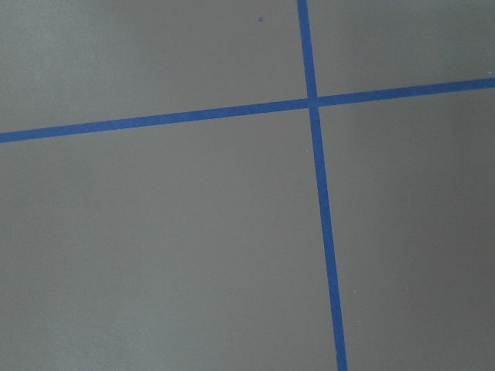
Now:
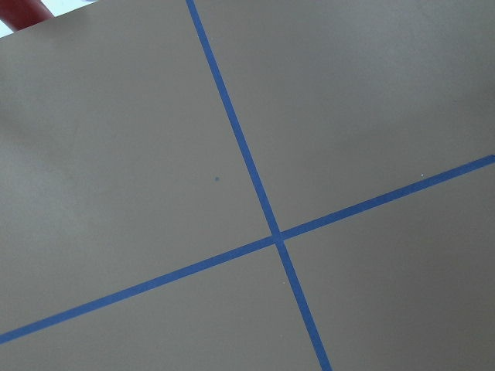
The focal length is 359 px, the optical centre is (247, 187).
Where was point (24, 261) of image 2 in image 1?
[26, 61]
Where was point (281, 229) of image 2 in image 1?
[319, 94]
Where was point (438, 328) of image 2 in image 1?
[450, 232]
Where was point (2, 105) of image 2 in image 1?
out of view
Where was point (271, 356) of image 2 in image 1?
[275, 219]
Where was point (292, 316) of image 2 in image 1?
[307, 186]
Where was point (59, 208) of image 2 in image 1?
[73, 9]
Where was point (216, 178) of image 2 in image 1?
[261, 19]
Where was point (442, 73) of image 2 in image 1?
out of view
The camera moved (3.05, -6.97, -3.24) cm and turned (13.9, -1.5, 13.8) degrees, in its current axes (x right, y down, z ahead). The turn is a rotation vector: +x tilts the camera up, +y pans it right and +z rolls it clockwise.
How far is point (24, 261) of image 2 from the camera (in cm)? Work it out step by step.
Match in image 1: (26, 61)
Lens distortion: small
Corrected for the turn = (26, 61) rotated by (-13.9, 1.5, -13.8) degrees = (34, 205)
Disparity in y = 205 − 261 = -56 px
Pixels from centre = 205 − 187 = 18 px
Depth = (focal length × move down − pixels from centre × move ahead) / disparity = (359 × (-6.97) − 18 × (-3.24)) / (-56) = (-2502.23 − (-58.32)) / (-56) = -2443.91 / (-56) = 43.6 cm
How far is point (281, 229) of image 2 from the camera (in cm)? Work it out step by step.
Match in image 1: (319, 94)
Lens distortion: small
Corrected for the turn = (319, 94) rotated by (-13.9, 1.5, -13.8) degrees = (313, 167)
Disparity in y = 167 − 229 = -62 px
Pixels from centre = 167 − 187 = -20 px
Depth = (focal length × move down − pixels from centre × move ahead) / disparity = (359 × (-6.97) − (-20) × (-3.24)) / (-62) = (-2502.23 − 64.8) / (-62) = -2567.03 / (-62) = 41.4 cm
